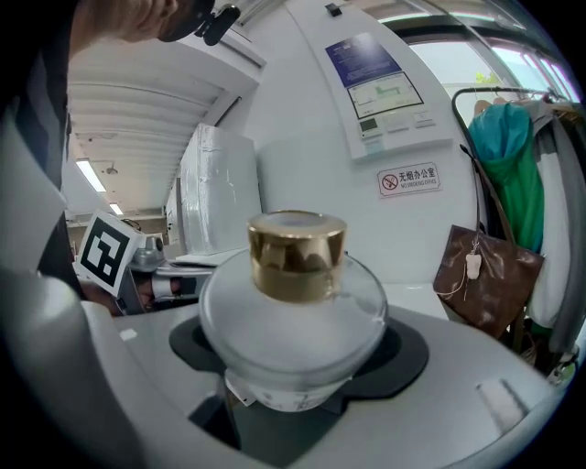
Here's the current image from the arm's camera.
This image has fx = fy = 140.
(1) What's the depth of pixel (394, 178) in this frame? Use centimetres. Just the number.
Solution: 45.8
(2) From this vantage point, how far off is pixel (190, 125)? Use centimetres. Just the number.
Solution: 128.6
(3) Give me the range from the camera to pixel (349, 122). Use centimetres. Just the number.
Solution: 48.5
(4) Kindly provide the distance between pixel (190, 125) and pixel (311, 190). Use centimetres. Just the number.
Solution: 198.1
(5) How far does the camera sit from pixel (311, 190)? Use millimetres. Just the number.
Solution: 673
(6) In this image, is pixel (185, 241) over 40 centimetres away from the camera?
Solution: Yes.
